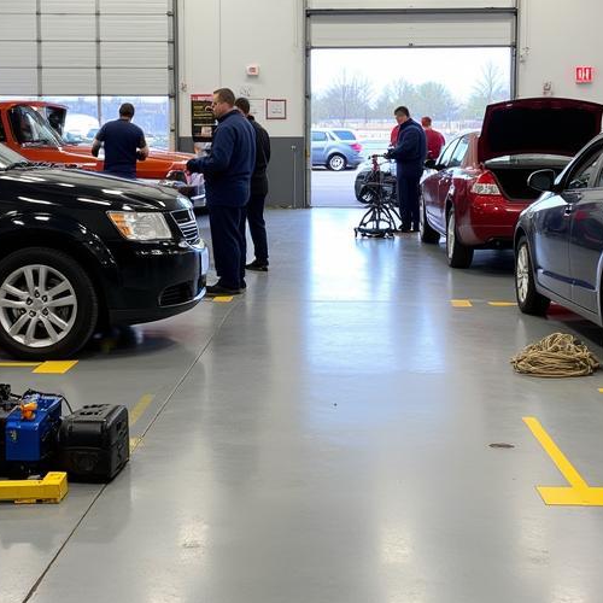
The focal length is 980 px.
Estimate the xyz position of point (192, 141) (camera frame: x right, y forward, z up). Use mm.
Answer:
(-2112, 18721, 3091)

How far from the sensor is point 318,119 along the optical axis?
82.2ft

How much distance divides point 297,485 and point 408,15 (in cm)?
1591

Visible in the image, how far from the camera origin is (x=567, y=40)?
1859 cm

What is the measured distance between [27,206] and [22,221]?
91 millimetres

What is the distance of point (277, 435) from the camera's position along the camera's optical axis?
15.4 ft

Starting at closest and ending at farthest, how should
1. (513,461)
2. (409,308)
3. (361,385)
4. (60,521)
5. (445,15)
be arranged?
(60,521) < (513,461) < (361,385) < (409,308) < (445,15)

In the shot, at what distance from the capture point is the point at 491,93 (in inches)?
780

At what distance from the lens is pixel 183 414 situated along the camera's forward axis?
5016 millimetres

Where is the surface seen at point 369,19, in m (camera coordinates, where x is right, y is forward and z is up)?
(1.32, 18.57, 5.43)

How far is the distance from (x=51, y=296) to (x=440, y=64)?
1507 cm

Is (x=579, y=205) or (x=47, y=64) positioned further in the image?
(x=47, y=64)

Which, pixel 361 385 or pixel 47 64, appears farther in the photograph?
pixel 47 64

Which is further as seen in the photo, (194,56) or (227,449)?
(194,56)

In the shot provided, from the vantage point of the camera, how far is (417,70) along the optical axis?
19.9m

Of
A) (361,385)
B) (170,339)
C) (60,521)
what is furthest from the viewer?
(170,339)

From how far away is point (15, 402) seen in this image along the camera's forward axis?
4041mm

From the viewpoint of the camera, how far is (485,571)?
3.27 metres

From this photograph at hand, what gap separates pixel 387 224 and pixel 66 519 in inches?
489

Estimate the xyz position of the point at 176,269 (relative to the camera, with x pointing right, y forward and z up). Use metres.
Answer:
(-0.79, 6.15, 0.20)

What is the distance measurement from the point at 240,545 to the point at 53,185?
3.21 meters

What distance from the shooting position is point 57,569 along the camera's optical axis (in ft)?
10.5

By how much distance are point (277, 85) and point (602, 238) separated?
1346cm
